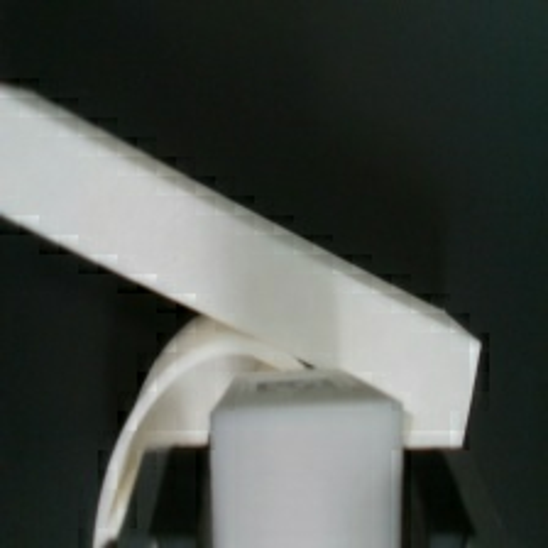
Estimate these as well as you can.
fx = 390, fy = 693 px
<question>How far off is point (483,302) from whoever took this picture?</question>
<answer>about 17.1 centimeters</answer>
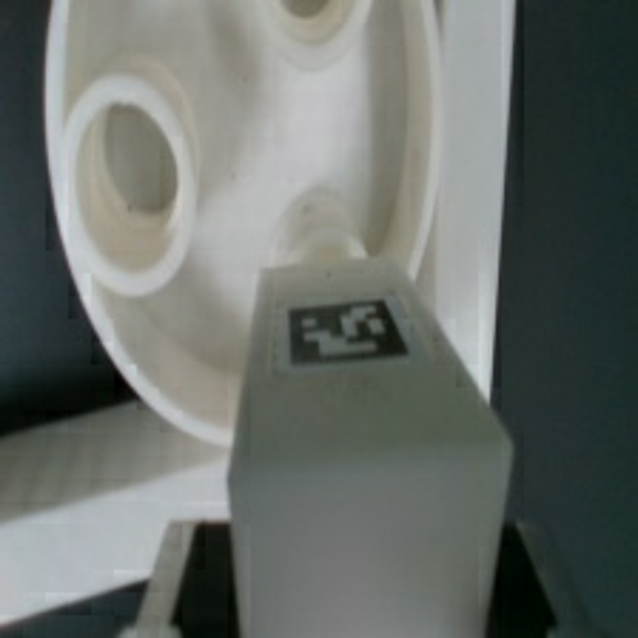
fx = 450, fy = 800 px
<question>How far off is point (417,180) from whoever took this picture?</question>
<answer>about 13.3 centimeters</answer>
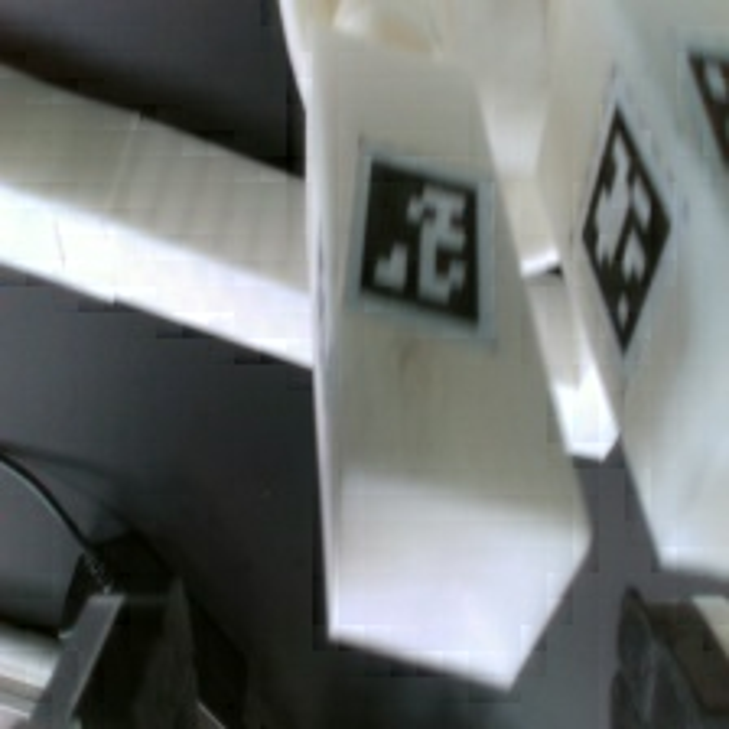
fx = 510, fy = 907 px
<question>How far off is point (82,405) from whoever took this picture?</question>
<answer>about 25.1 centimeters</answer>
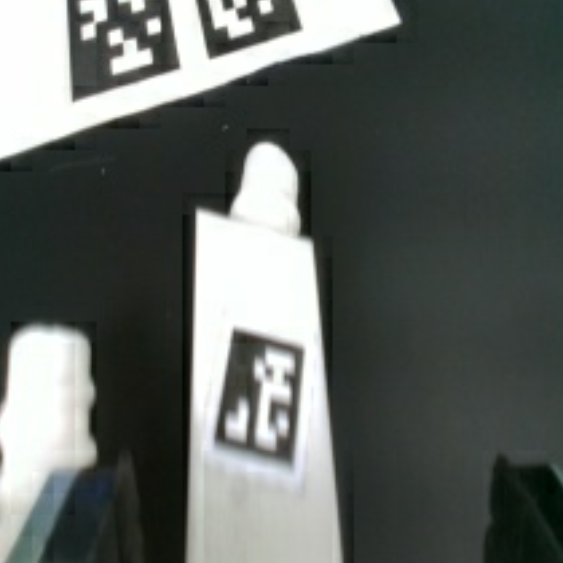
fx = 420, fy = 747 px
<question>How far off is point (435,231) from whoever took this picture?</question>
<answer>about 17.3 centimeters</answer>
